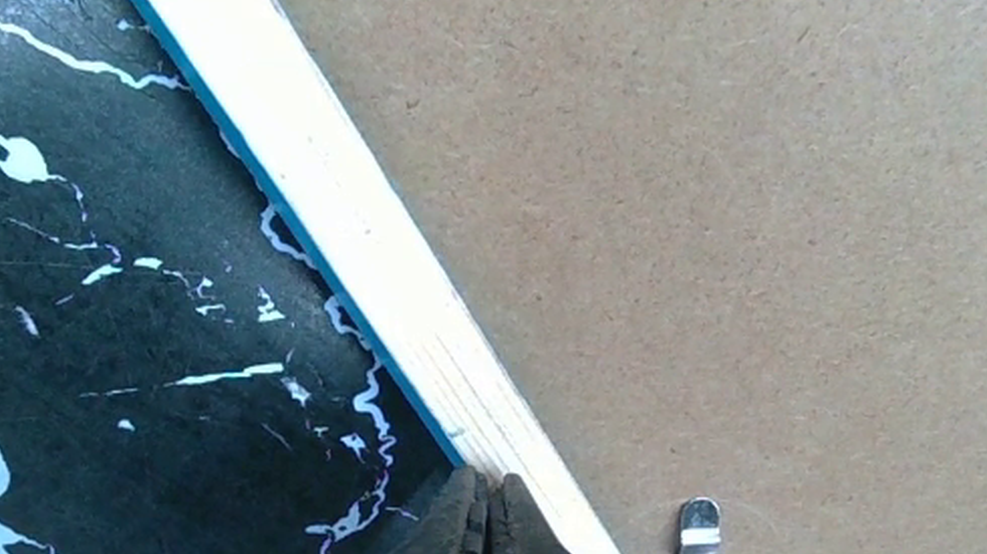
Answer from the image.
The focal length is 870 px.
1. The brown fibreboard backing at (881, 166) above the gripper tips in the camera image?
Yes.
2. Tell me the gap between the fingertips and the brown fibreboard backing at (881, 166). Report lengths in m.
0.100 meters.
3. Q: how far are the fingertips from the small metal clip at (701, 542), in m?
0.071 meters.
